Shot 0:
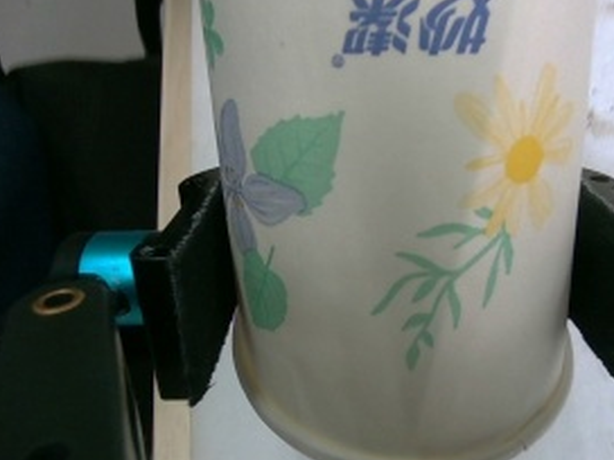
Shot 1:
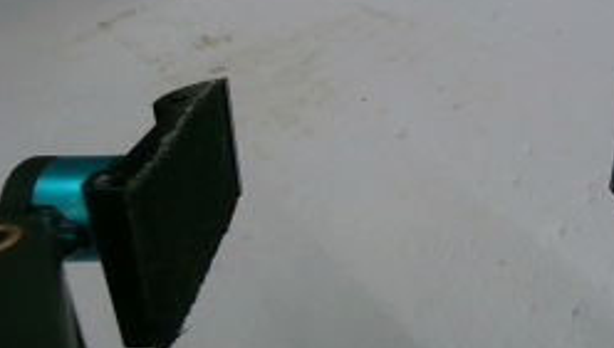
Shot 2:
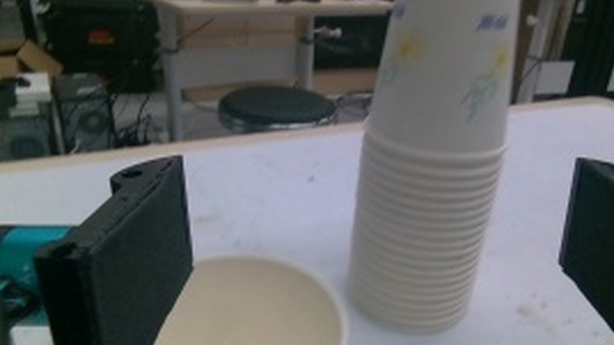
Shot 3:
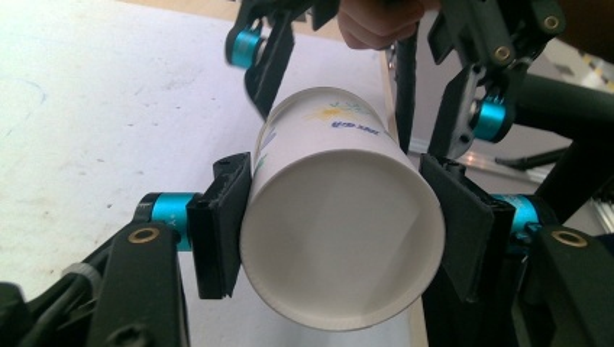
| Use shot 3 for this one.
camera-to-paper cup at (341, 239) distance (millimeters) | 78 |
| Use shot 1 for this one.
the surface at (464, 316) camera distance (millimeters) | 173 |
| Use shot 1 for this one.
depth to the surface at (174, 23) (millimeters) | 333 |
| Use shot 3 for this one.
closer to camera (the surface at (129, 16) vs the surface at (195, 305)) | surface at (195, 305) |
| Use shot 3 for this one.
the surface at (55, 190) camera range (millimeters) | 210 |
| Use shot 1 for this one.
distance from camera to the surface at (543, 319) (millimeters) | 168 |
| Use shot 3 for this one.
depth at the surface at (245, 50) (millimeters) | 127 |
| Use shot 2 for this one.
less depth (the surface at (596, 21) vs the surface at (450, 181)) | surface at (450, 181) |
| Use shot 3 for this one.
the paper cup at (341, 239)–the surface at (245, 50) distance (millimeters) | 89 |
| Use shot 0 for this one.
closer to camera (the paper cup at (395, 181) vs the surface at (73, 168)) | paper cup at (395, 181) |
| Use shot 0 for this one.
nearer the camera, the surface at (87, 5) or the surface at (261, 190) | surface at (261, 190) |
